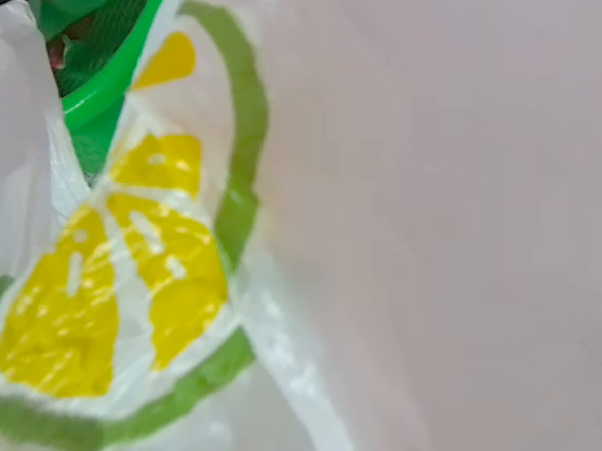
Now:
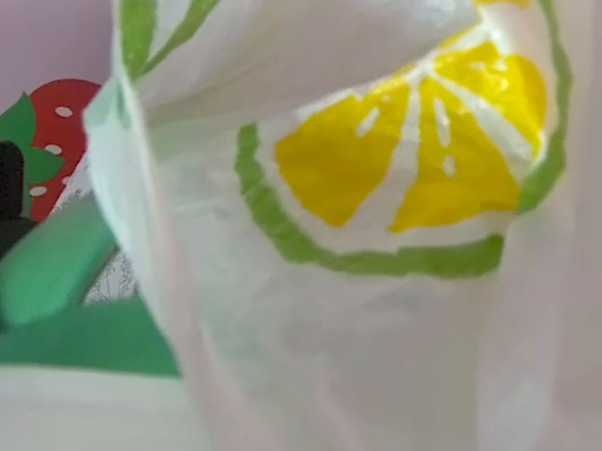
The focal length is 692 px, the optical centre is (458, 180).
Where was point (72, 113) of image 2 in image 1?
out of view
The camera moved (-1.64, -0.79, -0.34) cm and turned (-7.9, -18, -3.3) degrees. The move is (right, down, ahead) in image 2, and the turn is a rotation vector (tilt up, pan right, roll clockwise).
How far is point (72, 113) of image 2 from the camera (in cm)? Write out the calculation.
Match in image 1: out of view, so can't triangulate
Depth ≈ 70.2 cm
